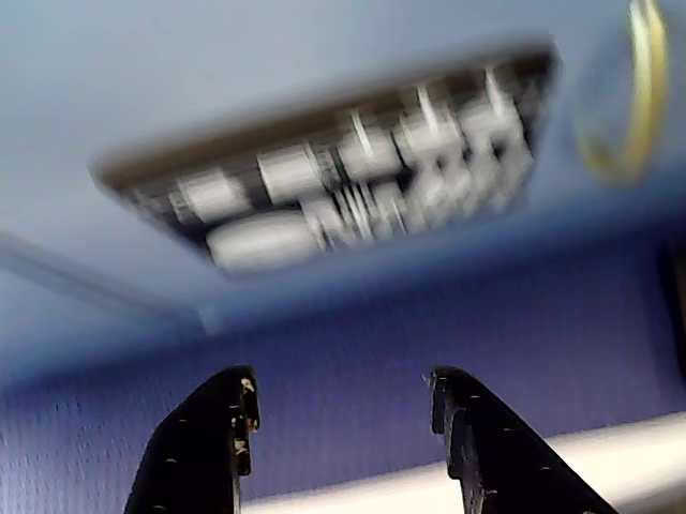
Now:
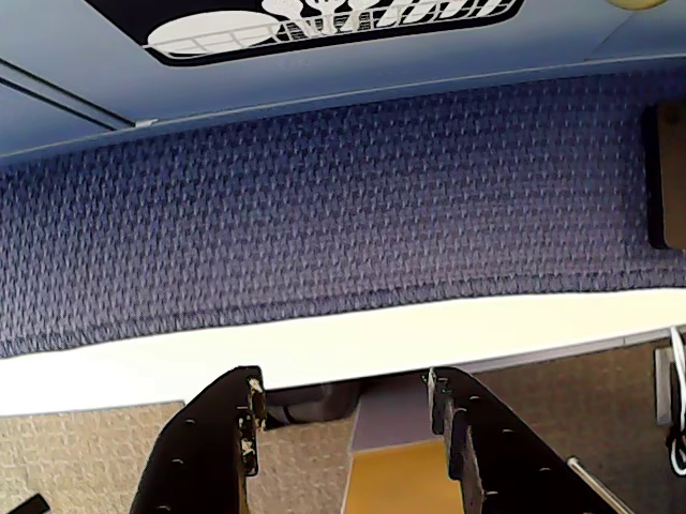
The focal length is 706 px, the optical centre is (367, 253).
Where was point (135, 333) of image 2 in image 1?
out of view
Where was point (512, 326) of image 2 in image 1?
out of view
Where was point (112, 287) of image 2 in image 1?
out of view
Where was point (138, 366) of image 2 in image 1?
out of view
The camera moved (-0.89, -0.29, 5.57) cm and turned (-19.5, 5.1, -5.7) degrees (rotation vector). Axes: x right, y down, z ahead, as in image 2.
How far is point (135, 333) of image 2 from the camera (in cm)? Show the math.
Match in image 1: out of view, so can't triangulate
Depth ≈ 32.1 cm
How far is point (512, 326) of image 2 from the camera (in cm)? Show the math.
Match in image 1: out of view, so can't triangulate
Depth ≈ 36.4 cm
